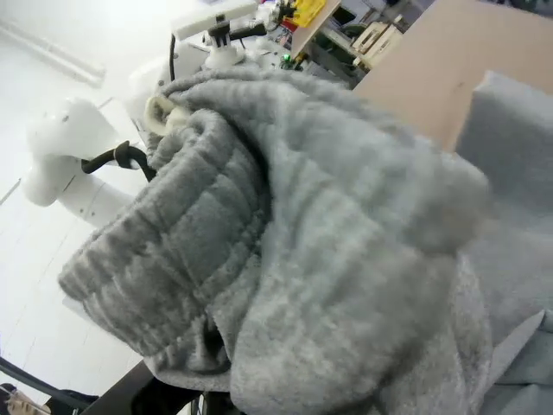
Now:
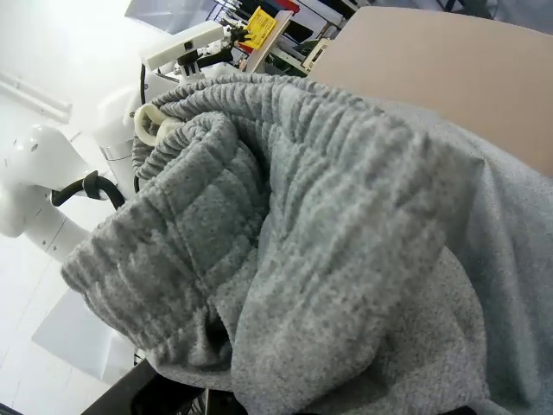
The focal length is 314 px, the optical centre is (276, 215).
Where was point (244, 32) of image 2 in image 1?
[293, 9]
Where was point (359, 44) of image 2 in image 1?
[449, 31]
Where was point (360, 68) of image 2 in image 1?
[455, 54]
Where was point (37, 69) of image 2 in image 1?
[72, 33]
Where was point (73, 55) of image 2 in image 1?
[110, 21]
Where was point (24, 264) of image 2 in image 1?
[47, 227]
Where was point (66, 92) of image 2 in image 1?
[101, 57]
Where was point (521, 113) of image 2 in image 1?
out of view
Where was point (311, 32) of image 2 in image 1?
[354, 16]
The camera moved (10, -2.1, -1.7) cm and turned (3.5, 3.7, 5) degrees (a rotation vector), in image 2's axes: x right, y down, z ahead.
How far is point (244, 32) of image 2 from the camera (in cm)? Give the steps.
In image 1: (293, 9)
Lens distortion: too large to triangulate
Depth by eye ≈ 208.1 cm
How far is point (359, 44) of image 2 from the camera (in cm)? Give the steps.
In image 1: (449, 31)
Lens distortion: too large to triangulate
Depth by eye ≈ 47.6 cm
